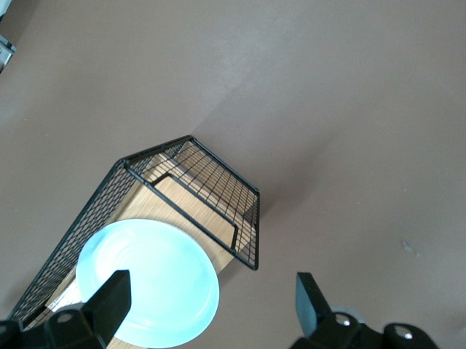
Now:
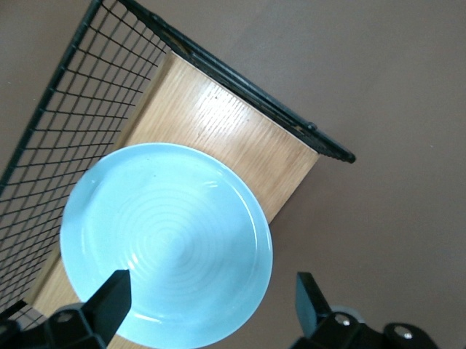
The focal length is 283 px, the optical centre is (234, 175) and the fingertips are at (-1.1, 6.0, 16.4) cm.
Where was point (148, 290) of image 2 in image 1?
[138, 307]
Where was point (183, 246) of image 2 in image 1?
[162, 280]
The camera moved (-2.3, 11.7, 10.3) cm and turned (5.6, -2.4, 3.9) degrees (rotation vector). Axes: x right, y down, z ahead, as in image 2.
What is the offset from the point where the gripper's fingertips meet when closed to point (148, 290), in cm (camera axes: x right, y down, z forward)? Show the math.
Same point in image 1: (138, 307)
Lens distortion: small
Without the rotation = (138, 307) rotated by (-5.6, 2.4, -3.9) degrees = (157, 347)
Disparity in y = 347 - 290 = 57 px
Pixels from centre = 347 - 175 = 172 px
Depth = (focal length * move down - pixels from centre * move ahead) / disparity = (283 * 11.7 - 172 * 10.3) / 57 = (3311.1 - 1771.6) / 57 = 1539.5 / 57 = 27.0 cm
Right of the camera ≈ -8.3 cm
Down from the camera ≈ 11.1 cm
From the fingertips = (right, down, depth) - fingertips = (-8.3, 11.1, 27.0) - (-1.1, 6.0, 16.4) = (-7.2, 5.1, 10.6) cm
Between the fingers? no
